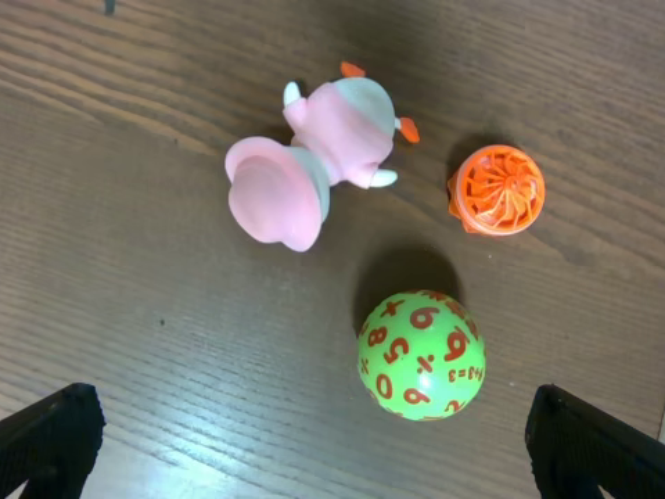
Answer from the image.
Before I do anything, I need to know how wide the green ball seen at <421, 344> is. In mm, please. ~60 mm
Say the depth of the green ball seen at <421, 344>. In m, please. ~0.21 m
